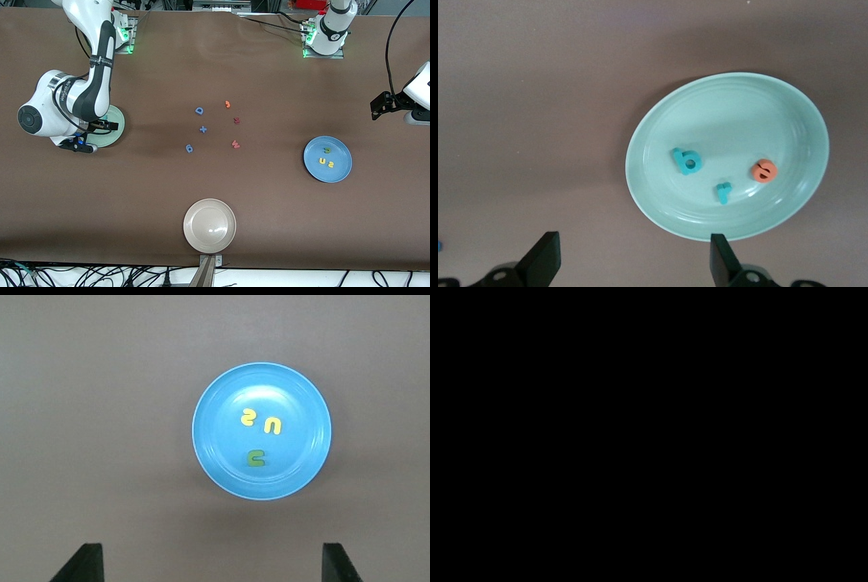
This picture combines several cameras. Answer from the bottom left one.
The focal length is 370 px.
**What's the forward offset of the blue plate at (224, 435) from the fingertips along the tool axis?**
38.5 centimetres

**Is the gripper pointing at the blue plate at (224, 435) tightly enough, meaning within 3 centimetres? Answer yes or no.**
Yes

